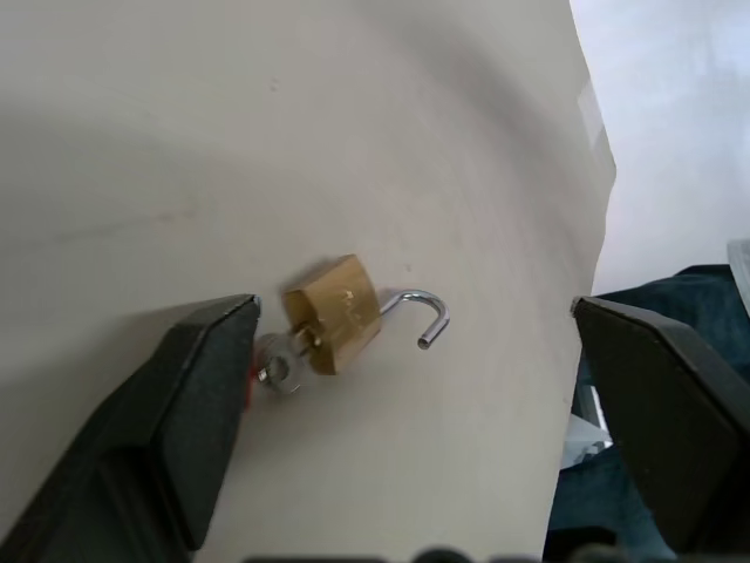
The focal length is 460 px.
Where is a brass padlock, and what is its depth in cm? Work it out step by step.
Location: (334, 311)
Endpoints: (328, 265), (357, 354)
Size in the image = √((357 - 328)² + (354 - 265)²) = 94 px
True size ≈ 2.4 cm
Distance from the camera = focal length × true size / size in the image = 460 × 2.4 / 94 = 11.7 cm
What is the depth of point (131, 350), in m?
0.08
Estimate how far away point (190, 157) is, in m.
0.10
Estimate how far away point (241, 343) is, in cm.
9.0
